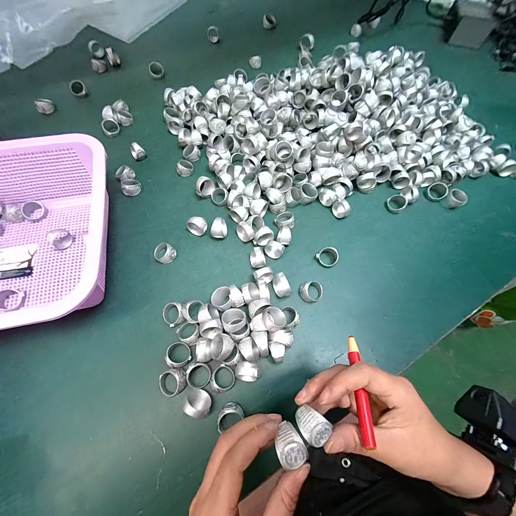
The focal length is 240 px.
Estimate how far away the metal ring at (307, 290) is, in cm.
29.4
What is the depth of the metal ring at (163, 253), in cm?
31.1
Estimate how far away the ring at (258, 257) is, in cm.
30.6
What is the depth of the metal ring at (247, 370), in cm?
25.2
